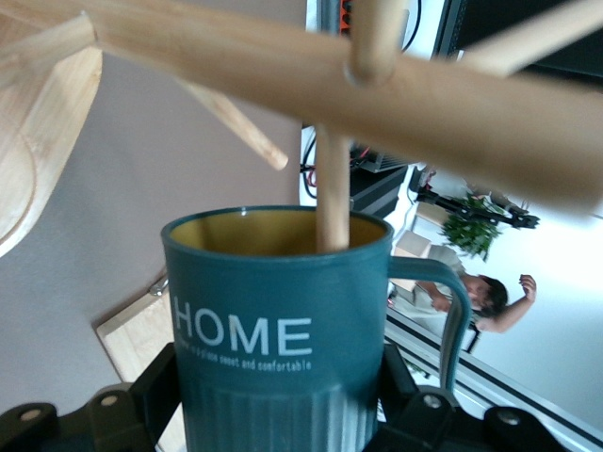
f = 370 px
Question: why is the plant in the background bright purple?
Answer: it isn't purple, the plant is green.

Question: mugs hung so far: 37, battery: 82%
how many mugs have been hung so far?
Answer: 37 mugs

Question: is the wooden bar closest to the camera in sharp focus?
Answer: no, it's a bit blurry

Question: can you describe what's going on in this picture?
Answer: a black gripper is around a teal mug, with light wooden pegs and a bar right by it. the background looks turned sideways, with a person with dark hair, a green plant and some electronics and cables off to the right. a pale wooden board and a grey-brown surface are on the left.

Question: Compare the depth of the point seen at (452, 320) and the cup seen at (284, 320); which is closer to the camera? Answer in a sentence.
Answer: The cup is closer.

Question: From the camera, how far is the spot at pixel (140, 108), in centimetres? Tell me briefly.
Answer: Looks like 29.8 cm.

